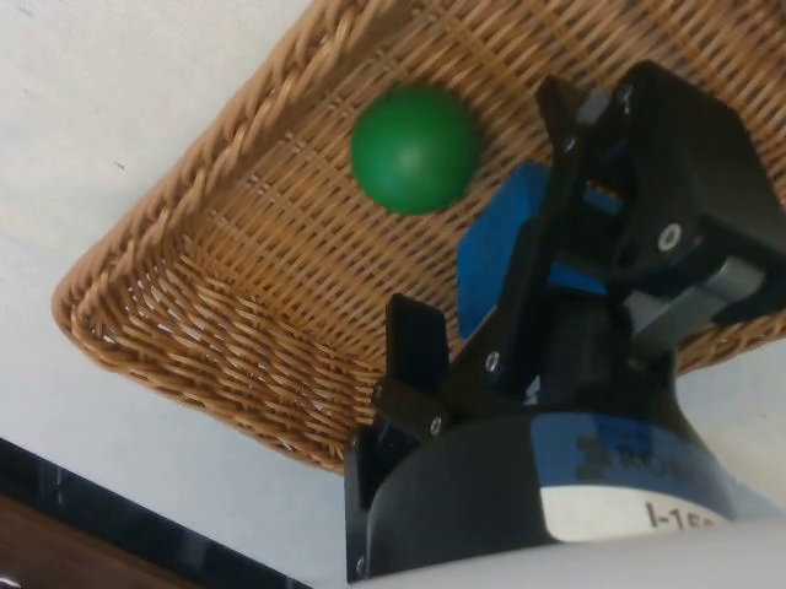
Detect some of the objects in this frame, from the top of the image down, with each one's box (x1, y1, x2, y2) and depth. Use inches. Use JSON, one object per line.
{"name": "brown wicker basket", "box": [53, 0, 786, 470], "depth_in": 13.6}
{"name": "green ball", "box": [350, 87, 481, 215], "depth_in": 9.6}

